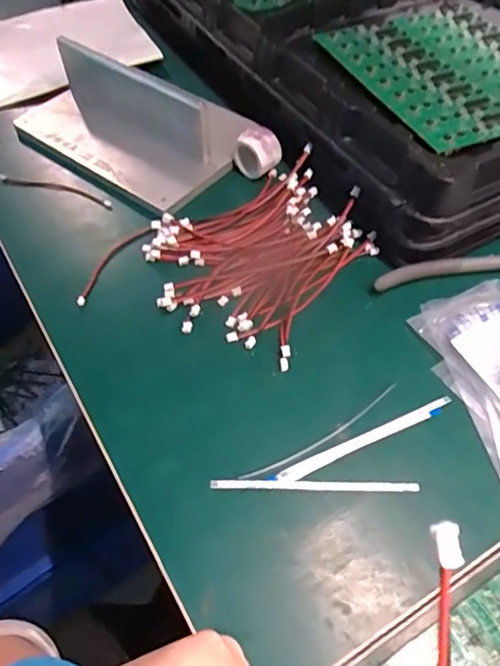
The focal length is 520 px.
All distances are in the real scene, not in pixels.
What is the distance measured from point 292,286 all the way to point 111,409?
15.6 cm

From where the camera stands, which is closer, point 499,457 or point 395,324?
point 499,457

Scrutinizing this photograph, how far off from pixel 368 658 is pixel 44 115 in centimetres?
50.6

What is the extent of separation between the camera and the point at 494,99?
418 millimetres

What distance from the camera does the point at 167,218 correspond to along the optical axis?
0.407m

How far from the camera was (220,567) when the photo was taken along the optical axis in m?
0.276

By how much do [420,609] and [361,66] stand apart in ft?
1.356

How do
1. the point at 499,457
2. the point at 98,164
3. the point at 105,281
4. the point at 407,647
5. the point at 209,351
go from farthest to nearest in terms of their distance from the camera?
the point at 98,164, the point at 105,281, the point at 209,351, the point at 499,457, the point at 407,647

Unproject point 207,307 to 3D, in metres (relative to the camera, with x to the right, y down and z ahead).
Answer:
(-0.031, -0.018, 0.371)

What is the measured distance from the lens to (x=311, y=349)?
35.1cm

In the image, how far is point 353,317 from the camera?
1.200 ft

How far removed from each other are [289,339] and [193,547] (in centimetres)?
14.8

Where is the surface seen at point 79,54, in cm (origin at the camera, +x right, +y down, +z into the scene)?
(-15.3, -24.8, 47.6)

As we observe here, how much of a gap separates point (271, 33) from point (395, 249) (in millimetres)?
226

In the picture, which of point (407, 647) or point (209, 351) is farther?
point (209, 351)

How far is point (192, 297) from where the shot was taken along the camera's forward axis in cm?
37.1

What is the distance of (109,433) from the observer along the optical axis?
1.036 feet

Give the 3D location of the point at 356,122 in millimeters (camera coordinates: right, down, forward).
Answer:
(76, -151, 384)

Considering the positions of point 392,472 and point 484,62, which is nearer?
point 392,472

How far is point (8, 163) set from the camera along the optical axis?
46.5cm

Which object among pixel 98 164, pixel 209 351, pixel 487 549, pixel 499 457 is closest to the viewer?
pixel 487 549

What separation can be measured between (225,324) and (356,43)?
294 mm

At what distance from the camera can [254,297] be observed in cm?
37.6
